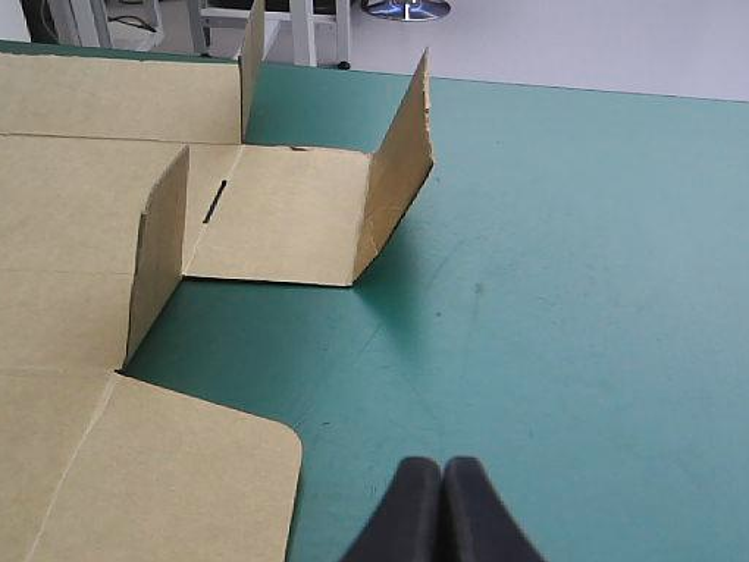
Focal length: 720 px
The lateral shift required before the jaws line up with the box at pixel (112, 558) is 13.0 cm to the left.
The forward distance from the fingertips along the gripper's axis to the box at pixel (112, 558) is 13.7 cm.
